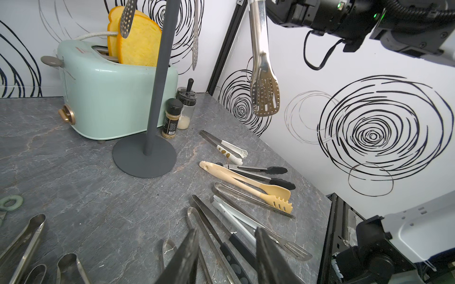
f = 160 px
How far are you from the mint-green toaster? Measure from the fingertips. (in centimeters) Digits only.
33.2
How far are you from the small jar at x=173, y=110? Measure from the fingertips. (in centimeters) Digits only.
36.5
